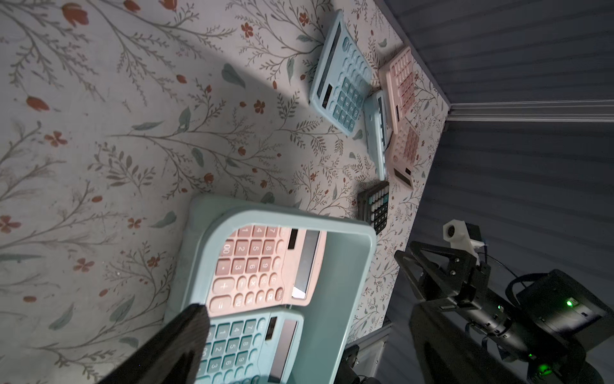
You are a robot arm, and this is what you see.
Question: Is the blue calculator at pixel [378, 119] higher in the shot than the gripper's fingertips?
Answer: yes

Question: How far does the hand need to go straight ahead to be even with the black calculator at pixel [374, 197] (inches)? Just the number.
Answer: 14.0

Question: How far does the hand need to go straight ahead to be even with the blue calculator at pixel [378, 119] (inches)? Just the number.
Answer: 11.1

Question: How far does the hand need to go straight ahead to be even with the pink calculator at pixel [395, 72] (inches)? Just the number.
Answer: 15.9

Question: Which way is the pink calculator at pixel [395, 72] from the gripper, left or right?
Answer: right

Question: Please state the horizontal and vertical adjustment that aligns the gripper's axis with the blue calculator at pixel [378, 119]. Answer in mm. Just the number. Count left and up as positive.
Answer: -111, 31

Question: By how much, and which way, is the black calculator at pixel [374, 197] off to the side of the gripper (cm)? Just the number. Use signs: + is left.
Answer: -15.0

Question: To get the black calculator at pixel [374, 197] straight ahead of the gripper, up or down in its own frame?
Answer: down

